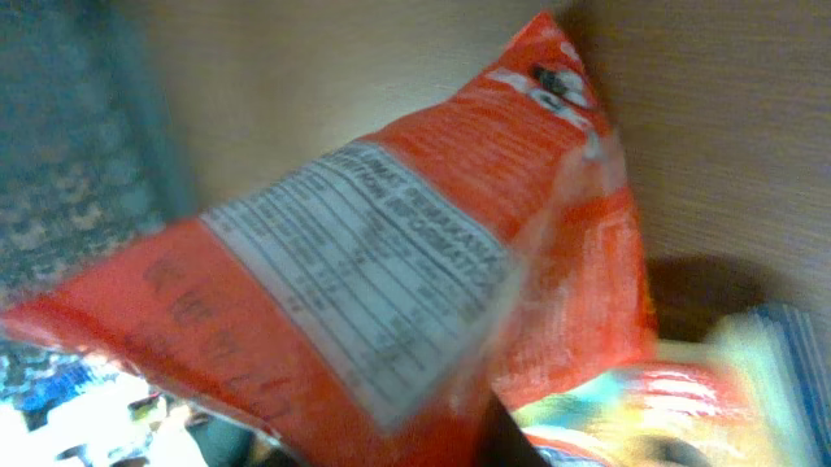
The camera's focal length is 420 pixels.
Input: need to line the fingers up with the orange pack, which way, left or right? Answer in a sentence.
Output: With respect to the fingers, the orange pack is located on the left.
